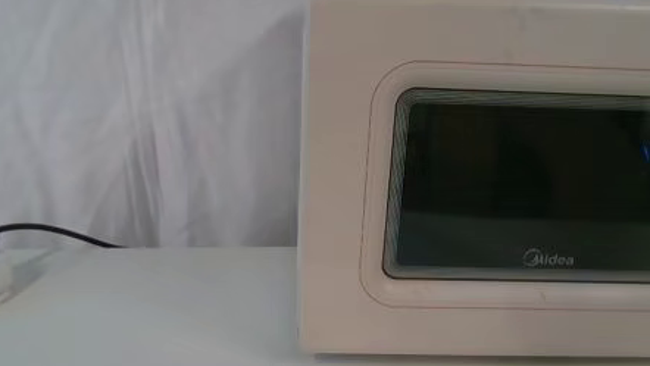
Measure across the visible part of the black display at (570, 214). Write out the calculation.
True span ≈ 12.4 cm
Endpoints: (568, 279), (574, 95)
Span in the image = √((574 − 568)² + (279 − 95)²) = 184 px
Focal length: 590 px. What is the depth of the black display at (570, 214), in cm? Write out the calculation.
Distance from the camera = focal length × true span / span in the image = 590 × 12.4 / 184 = 39.8 cm
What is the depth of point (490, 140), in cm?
35.8
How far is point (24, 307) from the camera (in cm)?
49.0
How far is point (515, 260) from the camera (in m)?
0.392
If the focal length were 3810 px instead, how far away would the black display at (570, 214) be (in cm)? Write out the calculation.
Distance from the camera = focal length × true span / span in the image = 3810 × 12.4 / 184 = 256.8 cm
